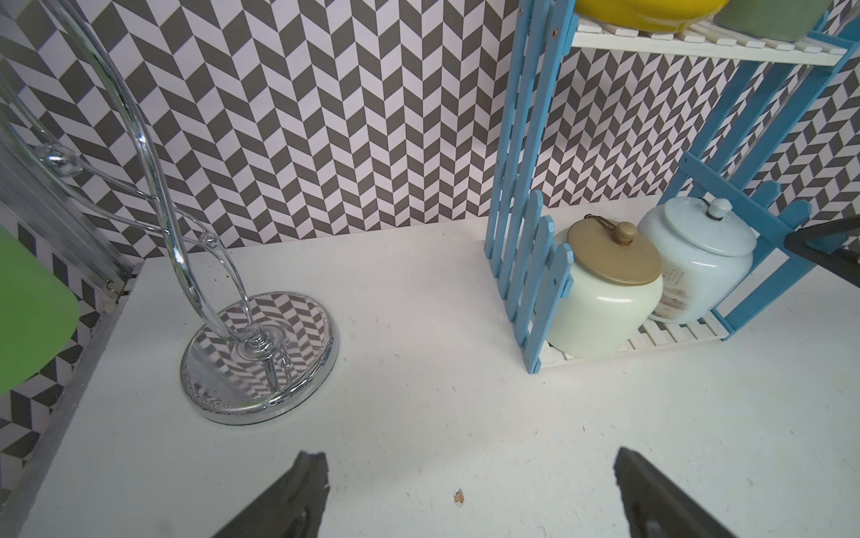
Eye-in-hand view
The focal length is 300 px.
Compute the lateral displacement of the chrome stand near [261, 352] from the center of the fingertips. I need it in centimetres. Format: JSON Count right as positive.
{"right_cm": -21}
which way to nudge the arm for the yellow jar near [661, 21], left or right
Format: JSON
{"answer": "right"}
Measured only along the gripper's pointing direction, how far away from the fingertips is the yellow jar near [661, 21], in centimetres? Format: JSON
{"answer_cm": 21}
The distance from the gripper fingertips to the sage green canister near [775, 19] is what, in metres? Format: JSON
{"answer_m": 0.43}
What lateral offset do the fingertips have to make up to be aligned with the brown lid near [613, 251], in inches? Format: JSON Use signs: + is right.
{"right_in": 6}
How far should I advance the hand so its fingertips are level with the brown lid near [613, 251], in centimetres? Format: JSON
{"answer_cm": 23}
